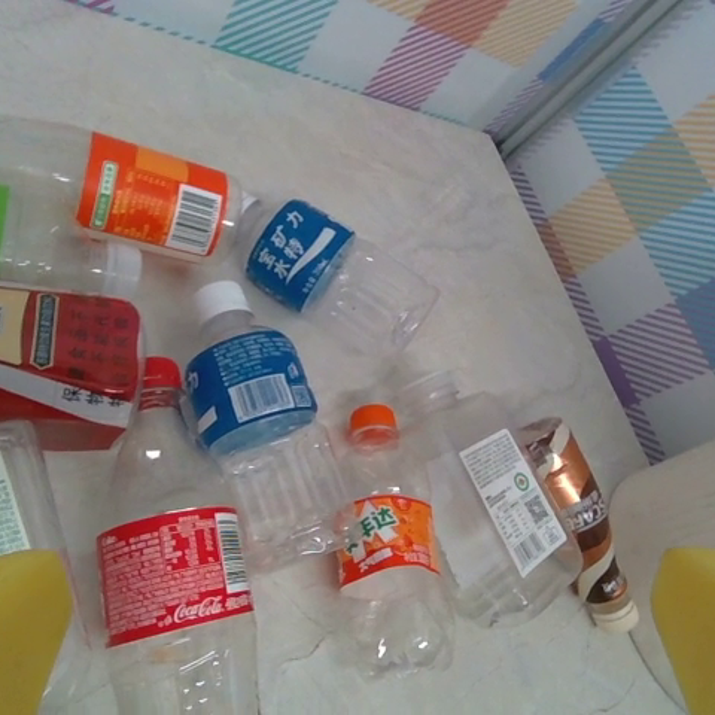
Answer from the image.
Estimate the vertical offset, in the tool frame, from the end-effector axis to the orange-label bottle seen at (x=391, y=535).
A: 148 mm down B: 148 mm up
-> A
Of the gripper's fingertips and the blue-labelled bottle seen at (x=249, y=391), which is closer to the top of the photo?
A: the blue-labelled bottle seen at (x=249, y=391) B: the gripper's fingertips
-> A
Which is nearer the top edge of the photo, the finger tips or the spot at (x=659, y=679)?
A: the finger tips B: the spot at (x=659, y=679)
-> A
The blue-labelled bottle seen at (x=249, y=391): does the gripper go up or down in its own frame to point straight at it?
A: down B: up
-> A
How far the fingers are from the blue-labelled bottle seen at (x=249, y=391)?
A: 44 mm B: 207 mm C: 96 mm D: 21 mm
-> B
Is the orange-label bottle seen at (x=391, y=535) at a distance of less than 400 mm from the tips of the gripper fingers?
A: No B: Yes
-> B
